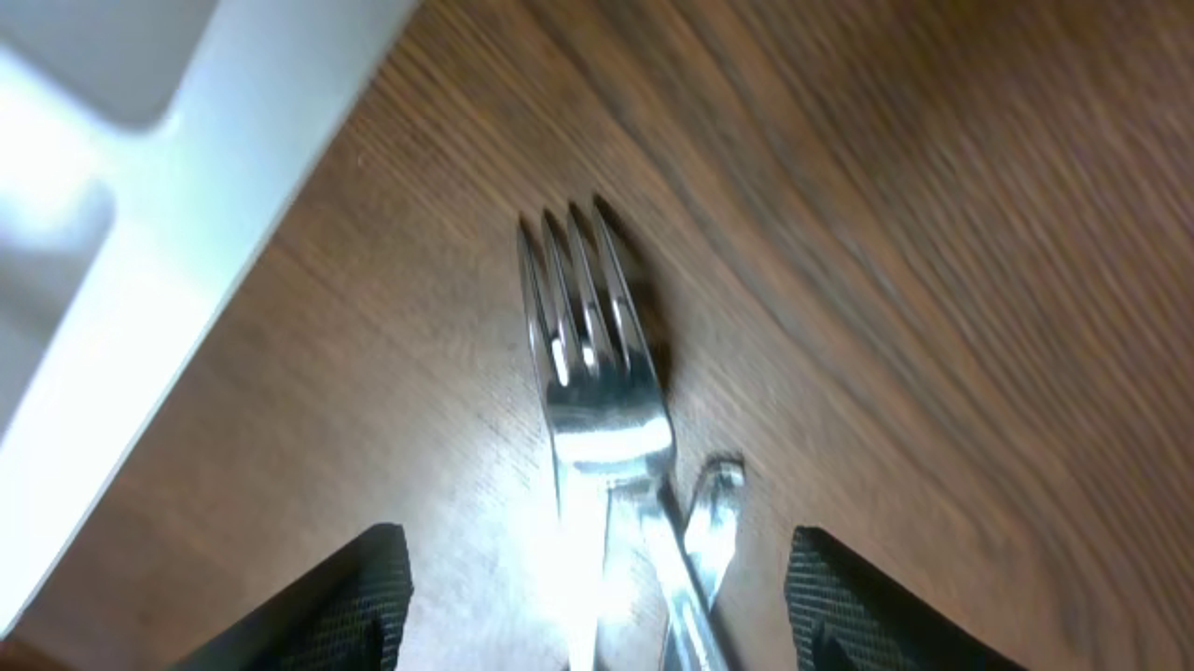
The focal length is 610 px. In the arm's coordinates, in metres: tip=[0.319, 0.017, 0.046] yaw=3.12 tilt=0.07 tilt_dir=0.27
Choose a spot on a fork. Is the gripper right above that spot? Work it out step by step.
Fork: at (594, 369)
Going straight down, the gripper lands at: (606, 389)
Offset right in the picture ≈ -0.003 m
Offset up in the picture ≈ 0.005 m
Picture right, in the arm's axes = (cos(yaw), sin(yaw)) = (cos(3.12), sin(3.12)) = (-1.000, 0.022)
Picture up, in the arm's axes = (-sin(yaw), cos(yaw)) = (-0.022, -1.000)
Move = offset right · picture right + offset up · picture up = -0.003 · (-1.000, 0.022) + 0.005 · (-0.022, -1.000) = (0.003, -0.005) m
Target = tip + move = (0.319, 0.017) + (0.003, -0.005) = (0.322, 0.012) m
Distance to move = √(0.003² + (-0.005)²) = 0.006 m
Lined up (within 0.02 m)? 0.006 < 0.02, so yes
